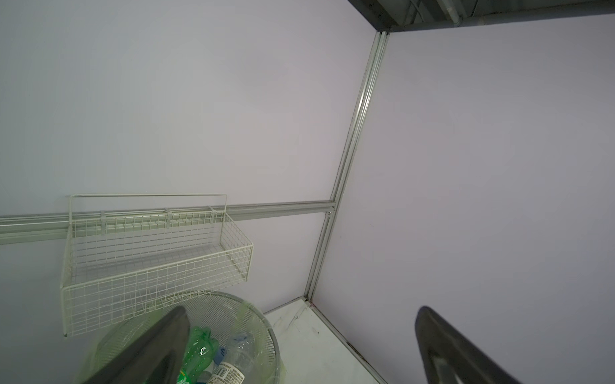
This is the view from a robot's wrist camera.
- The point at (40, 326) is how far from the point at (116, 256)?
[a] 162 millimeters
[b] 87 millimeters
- a
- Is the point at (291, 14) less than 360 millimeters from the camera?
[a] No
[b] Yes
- a
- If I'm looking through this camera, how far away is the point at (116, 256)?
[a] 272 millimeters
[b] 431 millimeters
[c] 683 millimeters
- b
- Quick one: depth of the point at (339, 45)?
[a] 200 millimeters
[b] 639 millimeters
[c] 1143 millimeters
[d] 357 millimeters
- b
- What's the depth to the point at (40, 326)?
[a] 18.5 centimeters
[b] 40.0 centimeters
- b
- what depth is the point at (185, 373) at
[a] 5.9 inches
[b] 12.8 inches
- b
